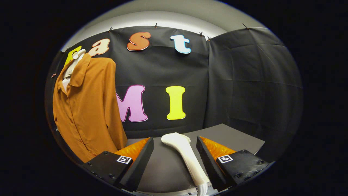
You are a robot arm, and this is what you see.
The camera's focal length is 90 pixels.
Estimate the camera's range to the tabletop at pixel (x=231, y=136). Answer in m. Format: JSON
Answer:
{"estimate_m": 0.303}
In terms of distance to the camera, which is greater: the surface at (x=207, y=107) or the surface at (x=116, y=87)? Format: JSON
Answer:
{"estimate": "surface at (x=207, y=107)"}
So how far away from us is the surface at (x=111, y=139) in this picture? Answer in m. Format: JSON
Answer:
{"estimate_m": 0.193}
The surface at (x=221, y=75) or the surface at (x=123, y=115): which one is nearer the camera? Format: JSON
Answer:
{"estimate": "surface at (x=123, y=115)"}
